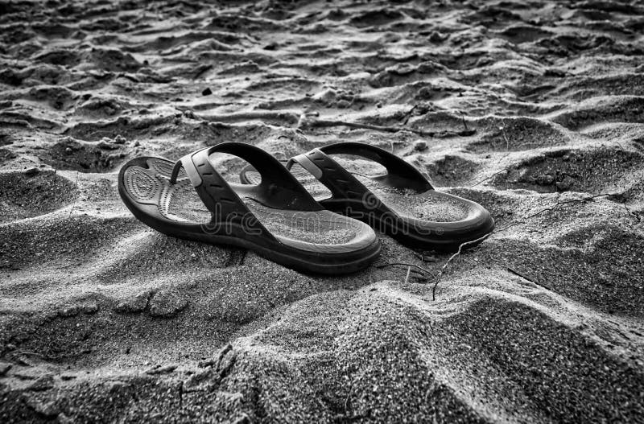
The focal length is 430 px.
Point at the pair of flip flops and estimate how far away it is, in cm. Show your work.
Location: (295, 207)
Edges: (118, 191), (492, 220)
Apparent size = √((492 − 118)² + (220 − 191)²) = 375 px
Physical size ≈ 37.1 cm
Depth = focal length × physical size ÷ apparent size = 430 × 37.1 ÷ 375 = 42.5 cm
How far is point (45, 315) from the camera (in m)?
0.32
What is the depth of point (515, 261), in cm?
38.2
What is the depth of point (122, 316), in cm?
32.9
